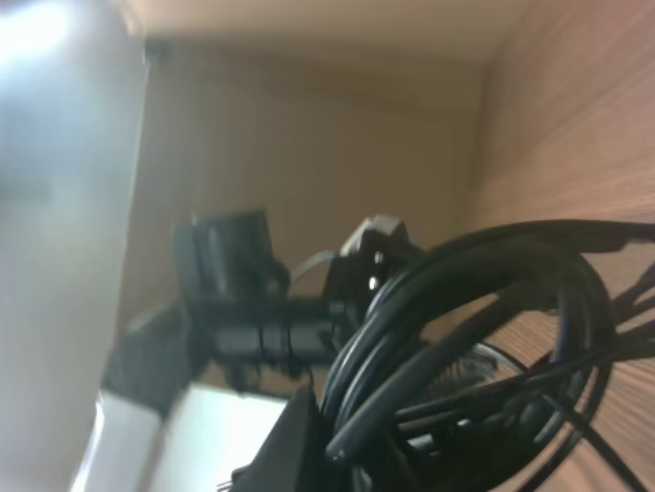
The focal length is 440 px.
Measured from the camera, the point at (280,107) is 98.2 cm away.
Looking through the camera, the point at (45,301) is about 214.8 cm away.
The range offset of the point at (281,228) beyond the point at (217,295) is 64.9 cm.
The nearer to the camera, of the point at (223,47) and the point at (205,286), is the point at (205,286).
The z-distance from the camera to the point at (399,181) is 94.2 cm.
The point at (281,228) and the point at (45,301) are 175.6 cm apart.
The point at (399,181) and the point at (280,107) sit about 31.0 cm from each other.
